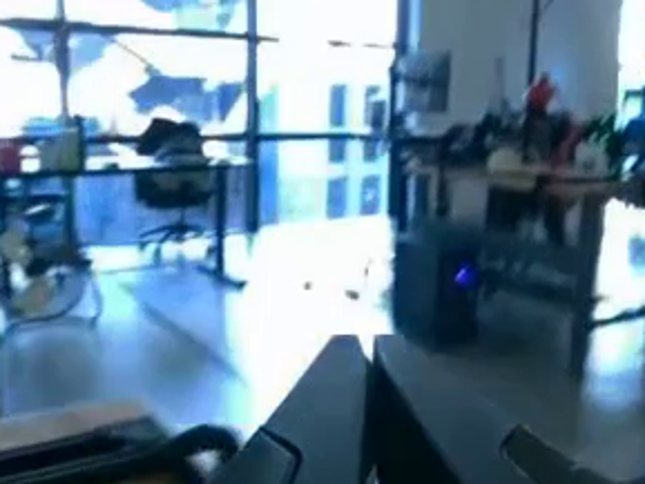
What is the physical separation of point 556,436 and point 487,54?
109.98 inches

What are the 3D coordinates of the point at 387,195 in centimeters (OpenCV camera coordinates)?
(47.9, -34.8, 542.6)

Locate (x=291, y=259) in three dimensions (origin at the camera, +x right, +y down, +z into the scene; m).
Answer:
(-0.214, 0.121, 4.939)

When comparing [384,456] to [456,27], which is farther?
[456,27]

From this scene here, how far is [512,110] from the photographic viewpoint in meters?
3.76

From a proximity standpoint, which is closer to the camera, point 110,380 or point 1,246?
point 110,380

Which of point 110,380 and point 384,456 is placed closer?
point 384,456

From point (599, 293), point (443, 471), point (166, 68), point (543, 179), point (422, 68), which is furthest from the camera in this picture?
point (166, 68)

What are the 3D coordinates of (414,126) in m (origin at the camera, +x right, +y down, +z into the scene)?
(0.546, -0.694, 4.369)

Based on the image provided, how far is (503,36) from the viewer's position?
15.316 ft

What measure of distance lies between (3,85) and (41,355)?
1.84 meters

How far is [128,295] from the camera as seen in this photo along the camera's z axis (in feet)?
14.02

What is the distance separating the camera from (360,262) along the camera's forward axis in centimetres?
477.7

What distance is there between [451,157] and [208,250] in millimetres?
1882

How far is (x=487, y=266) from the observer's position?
3624mm

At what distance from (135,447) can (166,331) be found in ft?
10.17

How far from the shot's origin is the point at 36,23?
4.32 metres

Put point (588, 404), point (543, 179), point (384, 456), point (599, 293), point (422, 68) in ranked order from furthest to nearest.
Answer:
1. point (422, 68)
2. point (599, 293)
3. point (543, 179)
4. point (588, 404)
5. point (384, 456)

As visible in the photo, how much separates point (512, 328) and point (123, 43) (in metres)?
2.94

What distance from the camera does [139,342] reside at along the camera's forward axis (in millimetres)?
3481

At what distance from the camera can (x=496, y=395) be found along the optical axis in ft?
9.76

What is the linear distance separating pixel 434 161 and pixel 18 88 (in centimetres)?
248.6

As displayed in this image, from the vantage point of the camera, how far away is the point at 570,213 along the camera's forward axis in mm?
3437
